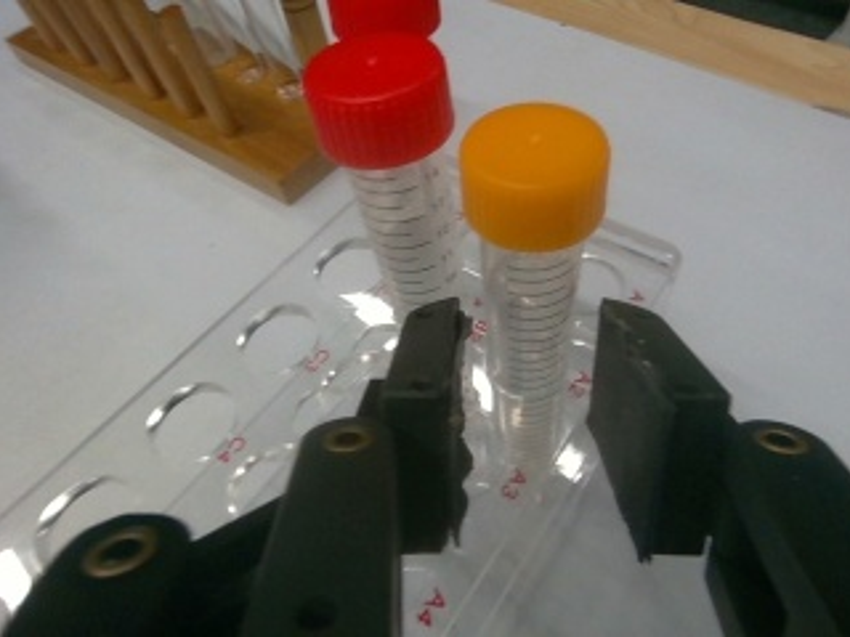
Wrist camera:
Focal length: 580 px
Would moving the orange-capped tube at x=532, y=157 a bit to the right, as the camera sees it, bring it sideways closer to the red cap at x=375, y=80?
No.

Going sideways from the right border of the picture to the orange-capped tube, would the path cross the red cap at x=375, y=80's horizontal position?
No.

